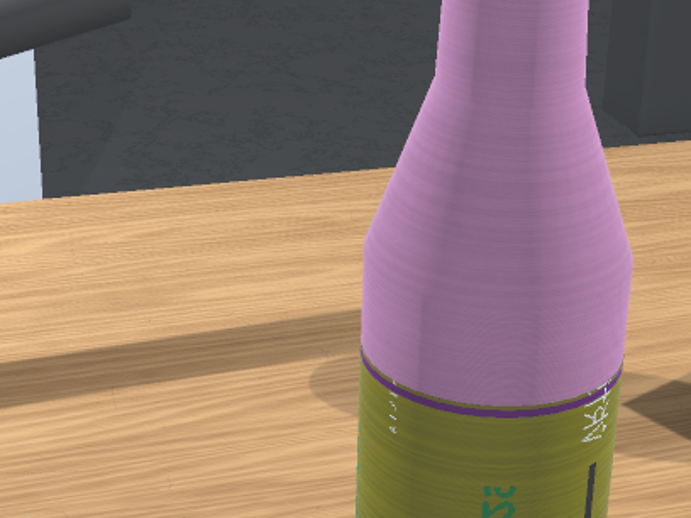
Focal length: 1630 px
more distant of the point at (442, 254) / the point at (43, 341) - The point at (43, 341)
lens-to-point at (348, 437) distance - 21.9in
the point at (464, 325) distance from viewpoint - 13.3in
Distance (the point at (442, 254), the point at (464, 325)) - 0.6in
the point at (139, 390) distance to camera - 23.0in
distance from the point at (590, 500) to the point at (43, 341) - 11.9in
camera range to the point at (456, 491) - 13.9in
